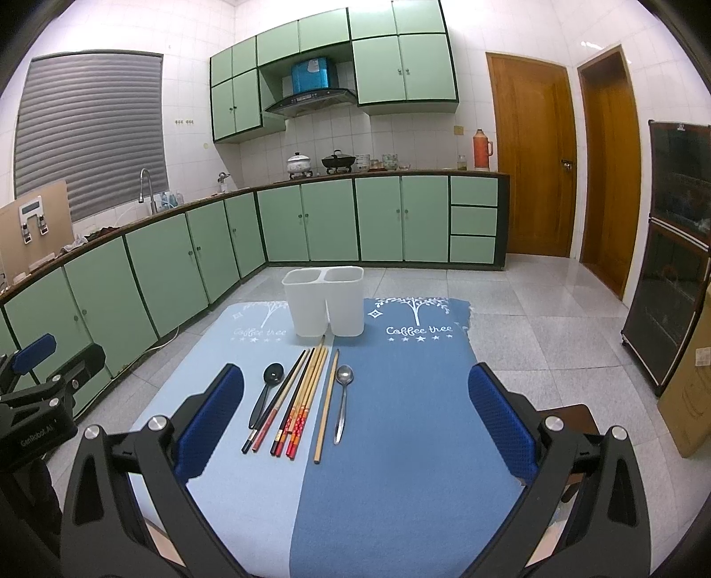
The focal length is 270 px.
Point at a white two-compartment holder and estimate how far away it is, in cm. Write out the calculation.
Pixel: (322, 295)
Edge pixels: (288, 301), (362, 301)
Span in the image = 362 - 288 = 74 px
Actual span ~ 14.2 cm
Depth = focal length * actual span / span in the image = 270 * 14.2 / 74 = 51.8 cm
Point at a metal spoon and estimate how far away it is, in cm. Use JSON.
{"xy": [344, 374], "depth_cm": 43.0}
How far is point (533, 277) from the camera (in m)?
1.862
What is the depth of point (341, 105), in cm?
218.6
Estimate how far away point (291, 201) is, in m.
2.229
